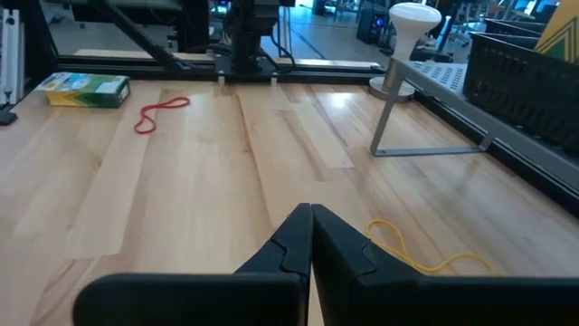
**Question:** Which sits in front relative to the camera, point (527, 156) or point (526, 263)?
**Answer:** point (527, 156)

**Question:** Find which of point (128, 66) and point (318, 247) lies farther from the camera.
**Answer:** point (128, 66)

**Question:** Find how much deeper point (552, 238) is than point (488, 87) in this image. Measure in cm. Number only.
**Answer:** 8.6

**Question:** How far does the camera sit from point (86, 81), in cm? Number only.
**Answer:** 46.9

